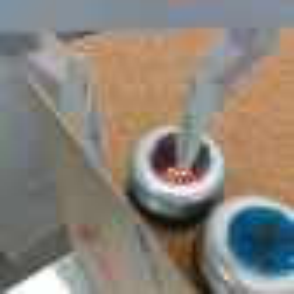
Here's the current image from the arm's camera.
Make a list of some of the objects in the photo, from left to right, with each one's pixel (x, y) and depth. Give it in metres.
cardboard sheet: [117, 250]; 0.377 m
silver bowl: [173, 201]; 0.237 m
silver bowl: [218, 267]; 0.205 m

